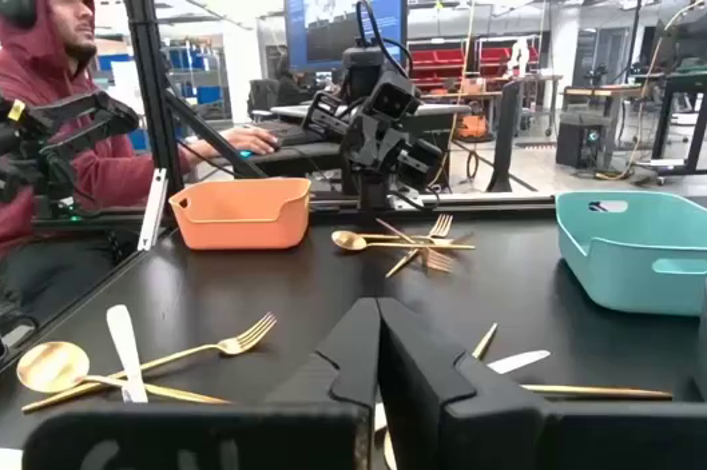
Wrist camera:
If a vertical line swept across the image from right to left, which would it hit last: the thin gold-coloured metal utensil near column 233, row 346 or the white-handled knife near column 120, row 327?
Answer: The white-handled knife.
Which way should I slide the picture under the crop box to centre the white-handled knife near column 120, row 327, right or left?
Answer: Right.
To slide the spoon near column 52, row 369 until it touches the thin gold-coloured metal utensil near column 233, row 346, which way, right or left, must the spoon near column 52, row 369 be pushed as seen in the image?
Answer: Right.
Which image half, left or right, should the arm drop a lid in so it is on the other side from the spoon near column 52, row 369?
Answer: Right.
